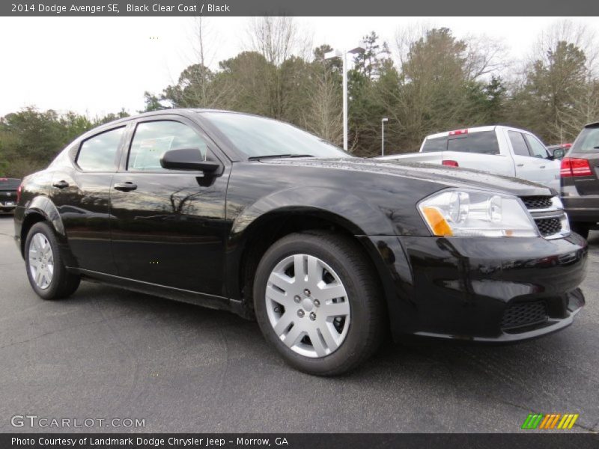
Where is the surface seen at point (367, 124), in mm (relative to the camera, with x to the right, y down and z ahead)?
(5944, -8768, 36750)

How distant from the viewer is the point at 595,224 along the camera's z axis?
5211 mm

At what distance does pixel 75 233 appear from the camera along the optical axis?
3.37 m

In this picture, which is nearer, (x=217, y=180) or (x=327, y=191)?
(x=327, y=191)

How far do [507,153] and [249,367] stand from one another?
647 cm

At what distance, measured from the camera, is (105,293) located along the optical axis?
13.2 ft

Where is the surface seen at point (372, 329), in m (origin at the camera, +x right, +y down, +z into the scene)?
(0.35, 0.50, 2.01)

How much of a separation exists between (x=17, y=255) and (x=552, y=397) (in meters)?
7.10

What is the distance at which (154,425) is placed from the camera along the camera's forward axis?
1854mm

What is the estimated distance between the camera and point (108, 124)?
3.59 metres

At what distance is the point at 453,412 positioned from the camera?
1865mm

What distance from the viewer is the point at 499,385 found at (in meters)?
2.07

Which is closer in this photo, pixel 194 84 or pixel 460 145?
pixel 460 145

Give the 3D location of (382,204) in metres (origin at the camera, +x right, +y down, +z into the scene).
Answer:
(0.40, -0.09, 2.01)

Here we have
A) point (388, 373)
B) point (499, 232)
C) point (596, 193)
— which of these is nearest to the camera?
point (499, 232)

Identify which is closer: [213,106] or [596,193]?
[596,193]

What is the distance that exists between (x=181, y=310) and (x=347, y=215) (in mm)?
1963

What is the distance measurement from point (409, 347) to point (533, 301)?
873 millimetres

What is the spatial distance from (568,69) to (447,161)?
33502 millimetres

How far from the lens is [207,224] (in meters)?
2.52

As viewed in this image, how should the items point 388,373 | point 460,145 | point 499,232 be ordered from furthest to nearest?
point 460,145
point 388,373
point 499,232

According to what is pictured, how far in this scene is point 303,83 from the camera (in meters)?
29.4

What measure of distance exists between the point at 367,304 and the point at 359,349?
231 millimetres
